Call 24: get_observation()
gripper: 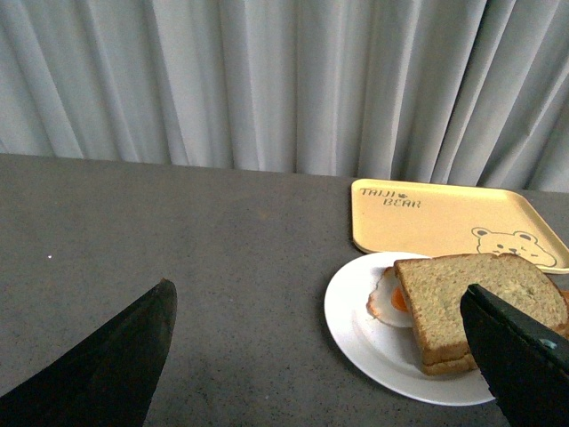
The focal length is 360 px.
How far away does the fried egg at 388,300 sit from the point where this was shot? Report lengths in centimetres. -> 39.9 cm
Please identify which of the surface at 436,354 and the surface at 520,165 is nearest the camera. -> the surface at 436,354
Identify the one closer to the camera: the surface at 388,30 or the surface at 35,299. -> the surface at 35,299
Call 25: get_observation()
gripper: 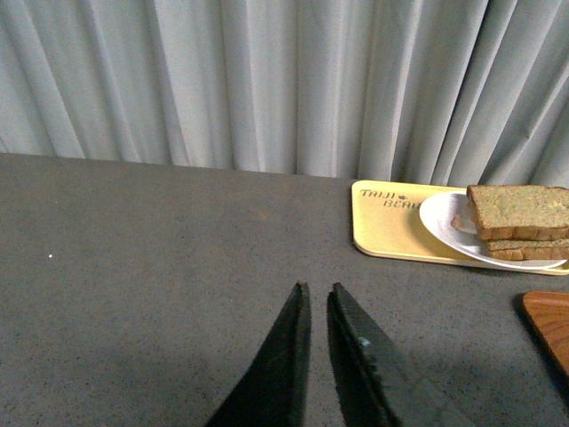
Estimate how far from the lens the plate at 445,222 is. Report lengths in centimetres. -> 56.1 cm
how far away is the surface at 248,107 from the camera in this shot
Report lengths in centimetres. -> 65.2 cm
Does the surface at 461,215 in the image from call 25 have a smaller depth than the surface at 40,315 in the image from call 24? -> no
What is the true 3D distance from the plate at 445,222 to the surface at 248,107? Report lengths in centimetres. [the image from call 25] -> 39.6 cm
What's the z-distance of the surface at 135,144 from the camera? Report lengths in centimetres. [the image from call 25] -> 75.0 cm
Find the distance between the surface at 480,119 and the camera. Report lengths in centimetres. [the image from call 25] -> 60.7 cm
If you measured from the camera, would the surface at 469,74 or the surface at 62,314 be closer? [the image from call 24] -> the surface at 62,314
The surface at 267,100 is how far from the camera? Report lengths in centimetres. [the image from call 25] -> 66.5 cm
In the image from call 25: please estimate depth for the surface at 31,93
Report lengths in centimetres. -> 71.1 cm
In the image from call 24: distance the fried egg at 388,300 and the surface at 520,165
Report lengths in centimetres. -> 47.1 cm
